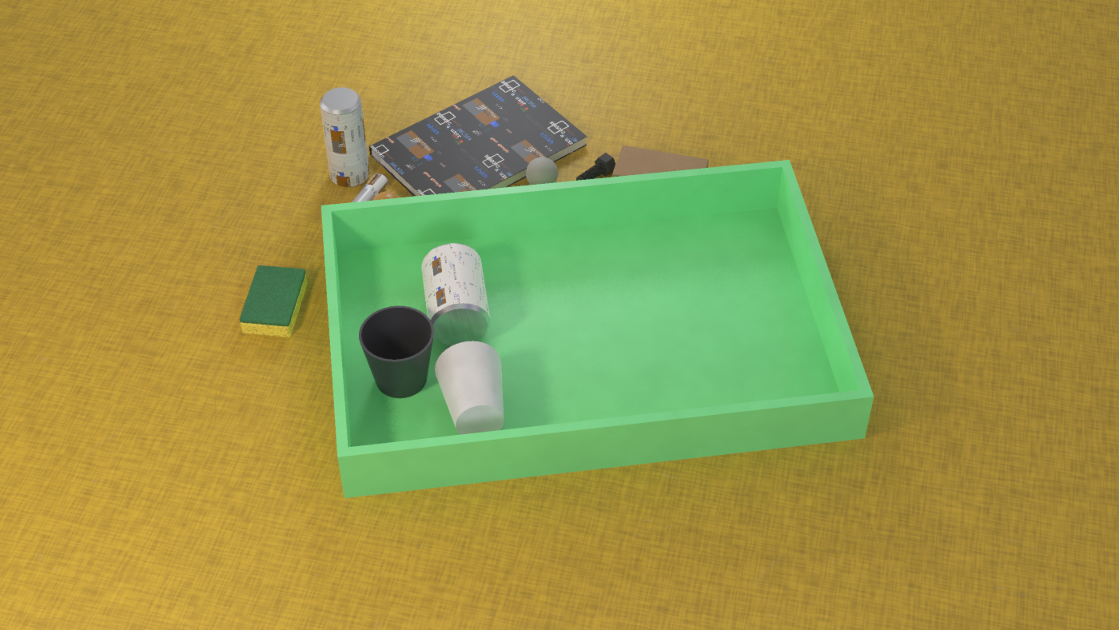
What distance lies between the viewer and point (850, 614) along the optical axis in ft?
5.662

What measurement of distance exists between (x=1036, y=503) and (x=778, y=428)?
298 millimetres

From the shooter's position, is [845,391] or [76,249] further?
[76,249]

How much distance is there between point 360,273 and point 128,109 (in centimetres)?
47.6

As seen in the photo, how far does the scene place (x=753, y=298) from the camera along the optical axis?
2032mm

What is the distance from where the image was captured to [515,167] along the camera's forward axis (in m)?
2.176

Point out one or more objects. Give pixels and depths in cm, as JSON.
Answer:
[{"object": "ball", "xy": [541, 171], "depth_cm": 213.9}]

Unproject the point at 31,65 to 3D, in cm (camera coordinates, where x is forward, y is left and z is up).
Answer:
(234.7, 75.9, 35.9)

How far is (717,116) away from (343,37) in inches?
22.25

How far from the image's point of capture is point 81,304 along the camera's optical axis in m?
2.029

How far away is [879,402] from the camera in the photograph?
1923 mm

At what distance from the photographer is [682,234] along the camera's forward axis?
2.109 m

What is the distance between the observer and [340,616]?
1.724 metres

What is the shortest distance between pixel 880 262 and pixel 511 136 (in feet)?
1.719

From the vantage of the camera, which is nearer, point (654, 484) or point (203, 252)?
point (654, 484)

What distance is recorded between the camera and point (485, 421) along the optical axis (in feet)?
6.012

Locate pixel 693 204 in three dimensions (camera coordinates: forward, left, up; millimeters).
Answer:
(2116, -174, 144)
